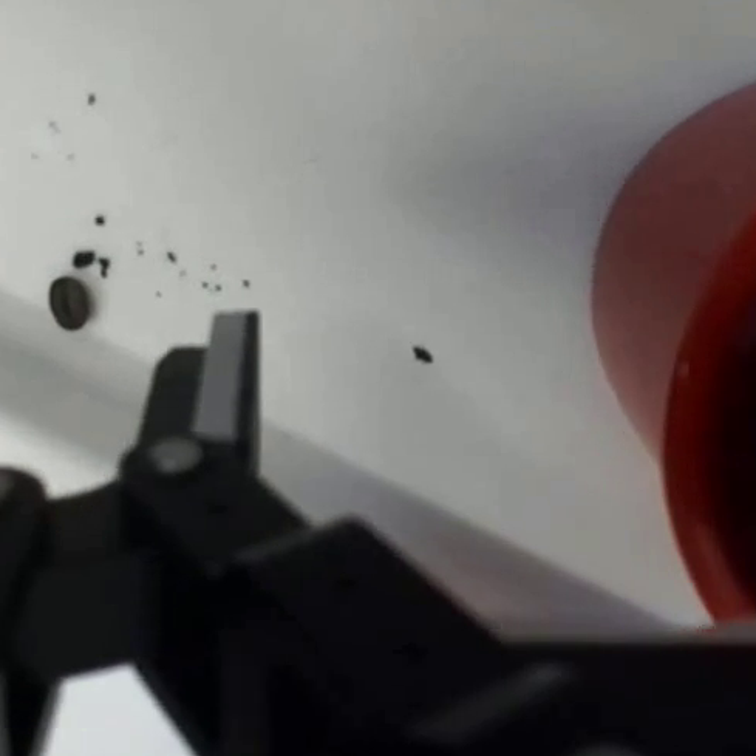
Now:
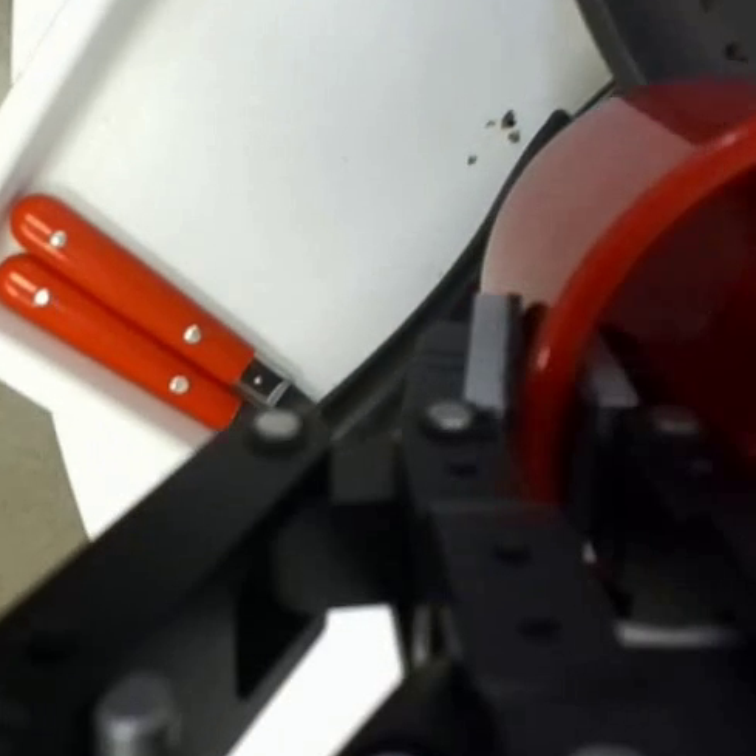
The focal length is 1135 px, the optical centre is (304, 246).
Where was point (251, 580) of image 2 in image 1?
on the gripper
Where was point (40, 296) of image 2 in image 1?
out of view
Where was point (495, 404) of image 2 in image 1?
on the gripper
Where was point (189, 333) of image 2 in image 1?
out of view
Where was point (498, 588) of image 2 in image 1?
on the gripper
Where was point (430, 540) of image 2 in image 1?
on the gripper
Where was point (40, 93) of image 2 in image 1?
out of view
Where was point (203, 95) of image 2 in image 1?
out of view
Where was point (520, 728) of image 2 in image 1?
on the gripper
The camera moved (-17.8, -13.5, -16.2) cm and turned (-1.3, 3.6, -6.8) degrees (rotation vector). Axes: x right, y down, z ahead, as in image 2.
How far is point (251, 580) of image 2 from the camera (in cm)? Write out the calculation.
In image 1: it moves with the camera, so can't triangulate
Estimated depth ≈ 10.9 cm
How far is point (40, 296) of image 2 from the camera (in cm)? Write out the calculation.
In image 1: out of view, so can't triangulate
Estimated depth ≈ 34.5 cm
